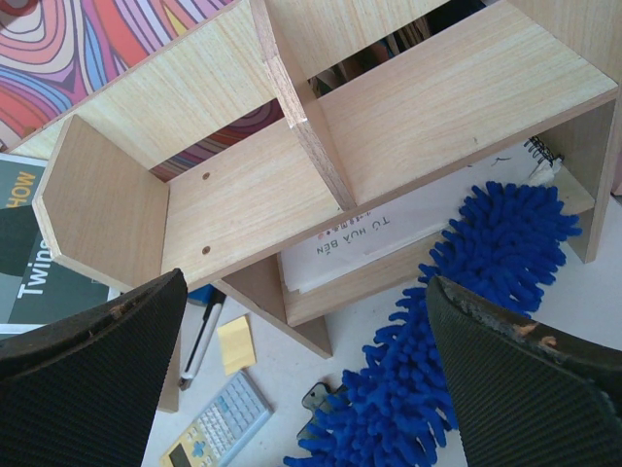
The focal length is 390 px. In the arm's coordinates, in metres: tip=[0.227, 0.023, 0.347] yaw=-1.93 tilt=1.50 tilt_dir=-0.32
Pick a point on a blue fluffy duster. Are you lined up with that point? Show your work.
Blue fluffy duster: pixel (392, 417)
Going straight down, the gripper lands at: (416, 388)
Offset right in the image ≈ -0.020 m
Offset up in the image ≈ -0.018 m
Image right, in the arm's axes = (cos(yaw), sin(yaw)) = (cos(-1.93), sin(-1.93)) = (-0.352, -0.936)
Image up, in the arm's axes = (-sin(yaw), cos(yaw)) = (0.936, -0.352)
Move = offset right · image right + offset up · image up = -0.020 · (-0.352, -0.936) + (-0.018) · (0.936, -0.352) = (-0.010, 0.025) m
Goal = tip + move = (0.227, 0.023) + (-0.010, 0.025) = (0.217, 0.048) m
Distance to move = √((-0.010)² + 0.025²) = 0.027 m
Lined up (within 0.02 m)? 0.027 ≥ 0.02, so no
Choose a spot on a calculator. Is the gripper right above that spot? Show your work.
Calculator: pixel (236, 413)
Going straight down, the gripper lands at: (416, 388)
Offset right in the image ≈ -0.264 m
Offset up in the image ≈ 0.027 m, ignoring height (the point only appears below the landing spot because of the viewpoint)
Image right, in the arm's axes = (cos(yaw), sin(yaw)) = (cos(-1.93), sin(-1.93)) = (-0.352, -0.936)
Image up, in the arm's axes = (-sin(yaw), cos(yaw)) = (0.936, -0.352)
Move = offset right · image right + offset up · image up = -0.264 · (-0.352, -0.936) + 0.027 · (0.936, -0.352) = (0.118, 0.238) m
Goal = tip + move = (0.227, 0.023) + (0.118, 0.238) = (0.345, 0.261) m
Distance to move = √(0.118² + 0.238²) = 0.266 m
Lined up (within 0.02 m)? 0.266 ≥ 0.02, so no
